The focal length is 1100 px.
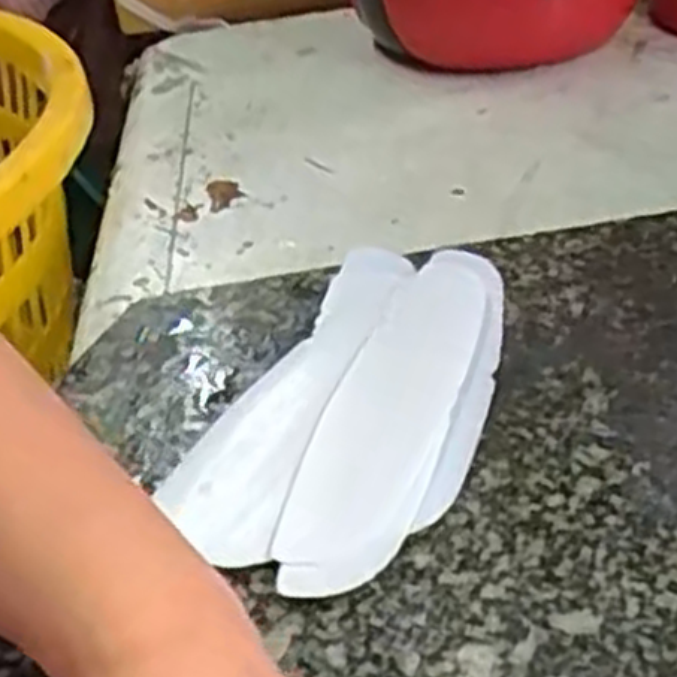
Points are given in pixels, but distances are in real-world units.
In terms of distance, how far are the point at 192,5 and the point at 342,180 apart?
10.85 inches

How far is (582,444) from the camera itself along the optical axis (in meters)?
0.358

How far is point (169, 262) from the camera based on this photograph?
20.71 inches

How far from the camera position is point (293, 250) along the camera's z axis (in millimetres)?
517

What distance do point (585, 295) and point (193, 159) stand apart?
26.4cm

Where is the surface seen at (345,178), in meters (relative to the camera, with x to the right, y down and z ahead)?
(0.004, -0.083, 0.568)

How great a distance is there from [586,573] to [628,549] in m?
0.016

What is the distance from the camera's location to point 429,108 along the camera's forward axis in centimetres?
62.1

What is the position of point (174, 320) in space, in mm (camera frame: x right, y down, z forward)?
(-66, -8, 450)

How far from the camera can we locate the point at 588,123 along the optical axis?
0.594 metres

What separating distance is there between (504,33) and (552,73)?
0.151 ft

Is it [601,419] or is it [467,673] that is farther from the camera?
[601,419]

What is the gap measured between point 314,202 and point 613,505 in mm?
272

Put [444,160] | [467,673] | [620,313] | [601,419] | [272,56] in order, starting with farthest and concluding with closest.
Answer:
1. [272,56]
2. [444,160]
3. [620,313]
4. [601,419]
5. [467,673]

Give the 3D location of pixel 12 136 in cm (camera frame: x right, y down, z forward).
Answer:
(-21.8, -13.6, 75.3)

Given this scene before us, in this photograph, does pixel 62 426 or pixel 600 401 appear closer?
pixel 62 426

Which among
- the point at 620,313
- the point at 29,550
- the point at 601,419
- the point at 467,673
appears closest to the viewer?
the point at 29,550

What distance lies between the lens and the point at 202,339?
435 mm

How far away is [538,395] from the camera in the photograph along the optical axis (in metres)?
0.382

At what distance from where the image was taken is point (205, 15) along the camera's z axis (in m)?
0.770

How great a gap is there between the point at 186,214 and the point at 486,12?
207 mm

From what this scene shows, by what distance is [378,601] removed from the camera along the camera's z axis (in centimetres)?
32.0
